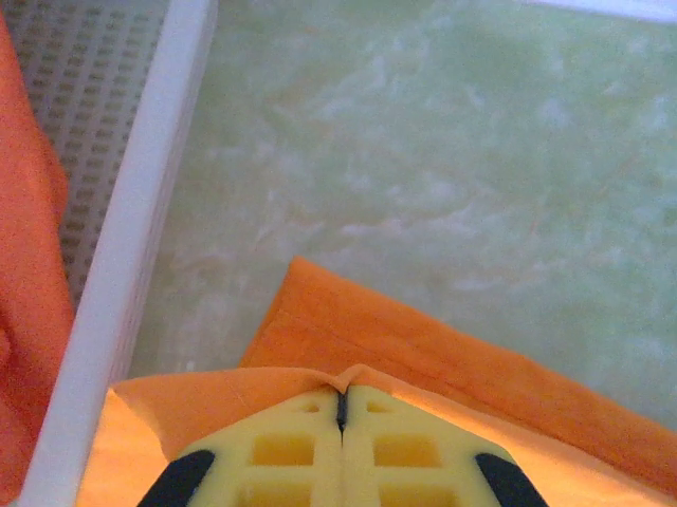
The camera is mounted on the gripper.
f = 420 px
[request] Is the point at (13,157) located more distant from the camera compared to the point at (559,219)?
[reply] Nope
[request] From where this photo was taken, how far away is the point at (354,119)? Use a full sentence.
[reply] The camera sees the point at (354,119) at a depth of 256 mm.
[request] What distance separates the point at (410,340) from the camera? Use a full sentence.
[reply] The point at (410,340) appears at a camera distance of 217 mm.
